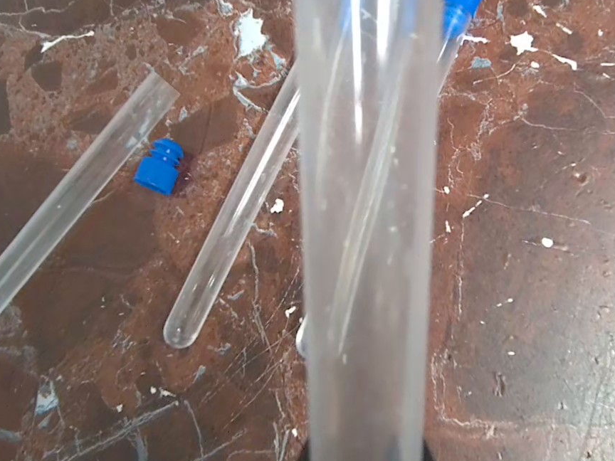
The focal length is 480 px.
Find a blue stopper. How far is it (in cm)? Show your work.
Location: (156, 175)
Edge pixels: (151, 189), (170, 139)
Apparent size = sqrt((170 - 151)**2 + (189 - 139)**2) = 53 px
True size ~ 2.2 cm
Distance = focal length * true size / apparent size = 480 * 2.2 / 53 = 19.9 cm
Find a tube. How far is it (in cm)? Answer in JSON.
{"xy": [147, 107], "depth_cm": 21.8}
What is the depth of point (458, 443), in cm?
18.7
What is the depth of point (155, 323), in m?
0.204
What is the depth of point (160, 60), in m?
0.226
